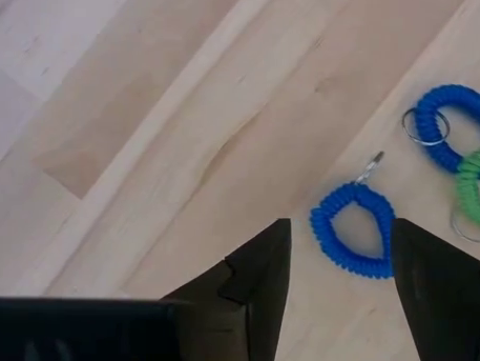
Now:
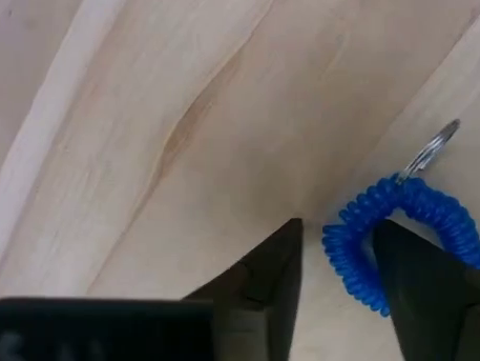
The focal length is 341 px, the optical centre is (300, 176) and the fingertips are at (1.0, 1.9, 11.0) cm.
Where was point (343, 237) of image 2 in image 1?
[319, 214]
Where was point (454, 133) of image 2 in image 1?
[380, 159]
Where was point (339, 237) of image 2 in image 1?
[320, 215]
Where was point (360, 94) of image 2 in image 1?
[322, 140]
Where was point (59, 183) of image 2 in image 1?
[136, 187]
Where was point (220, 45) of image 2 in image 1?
[245, 112]
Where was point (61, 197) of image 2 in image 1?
[135, 196]
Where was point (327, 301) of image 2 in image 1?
[310, 256]
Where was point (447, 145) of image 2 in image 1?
[378, 165]
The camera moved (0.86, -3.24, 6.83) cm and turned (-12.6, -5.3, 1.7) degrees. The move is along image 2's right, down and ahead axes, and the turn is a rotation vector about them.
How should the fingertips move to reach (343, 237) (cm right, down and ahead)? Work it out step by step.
Match in image 1: (319, 214)
Lens distortion: small
Corrected for the turn = (319, 214) rotated by (12.6, 5.3, -1.7) degrees = (351, 138)
Shift in y = 138 - 237 = -99 px
Pixels from centre = 138 - 176 = -38 px
Depth = (focal length * move down - pixels from centre * move ahead) / shift = (341 * (-3.24) - (-38) * 6.83) / (-99) = (-1104.84 - (-259.54)) / (-99) = -845.3 / (-99) = 8.5 cm
Right of the camera = (x - centre x) * depth / focal length = (343 - 300) * 8.5 / 341 = 1.1 cm
Down from the camera = (y - centre y) * depth / focal length = (237 - 176) * 8.5 / 341 = 1.5 cm
Offset = (right, down, depth) - fingertips = (1.1, 1.5, 8.5) - (1.0, 1.9, 11.0) = (0.1, -0.4, -2.5) cm
Would closing now pinch that exact spot? maybe
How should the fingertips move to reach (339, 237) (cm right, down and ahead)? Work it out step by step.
Match in image 1: (320, 215)
Lens distortion: small
Corrected for the turn = (320, 215) rotated by (12.6, 5.3, -1.7) degrees = (352, 139)
Shift in y = 139 - 237 = -98 px
Pixels from centre = 139 - 176 = -37 px
Depth = (focal length * move down - pixels from centre * move ahead) / shift = (341 * (-3.24) - (-37) * 6.83) / (-98) = (-1104.84 - (-252.71)) / (-98) = -852.13 / (-98) = 8.7 cm
Right of the camera = (x - centre x) * depth / focal length = (339 - 300) * 8.7 / 341 = 1.0 cm
Down from the camera = (y - centre y) * depth / focal length = (237 - 176) * 8.7 / 341 = 1.6 cm
Offset = (right, down, depth) - fingertips = (1.0, 1.6, 8.7) - (1.0, 1.9, 11.0) = (0.0, -0.3, -2.3) cm
Would closing now pinch that exact spot? maybe
